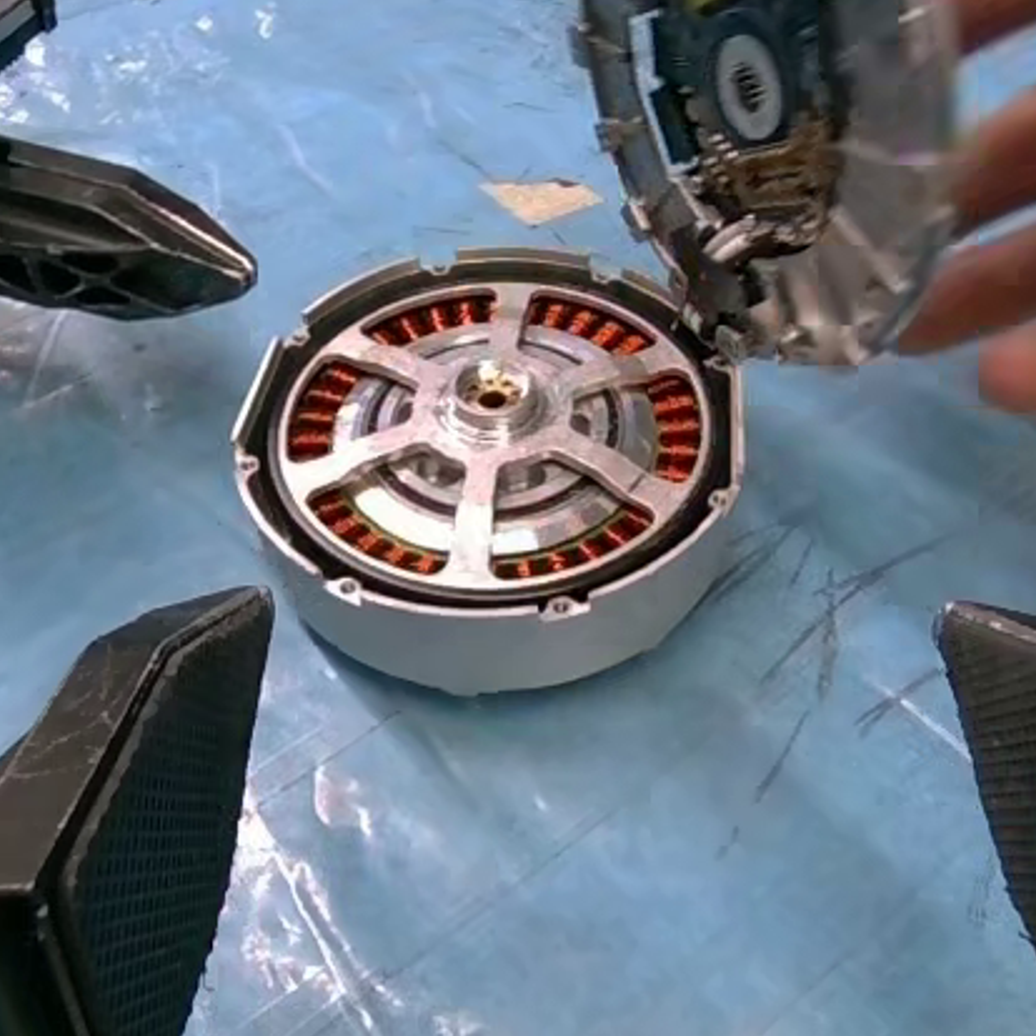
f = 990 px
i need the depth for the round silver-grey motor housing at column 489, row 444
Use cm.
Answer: 18.2
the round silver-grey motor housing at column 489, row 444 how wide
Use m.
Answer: 0.088
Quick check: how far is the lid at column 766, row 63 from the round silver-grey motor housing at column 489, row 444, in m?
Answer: 0.077
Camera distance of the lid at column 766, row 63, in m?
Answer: 0.145
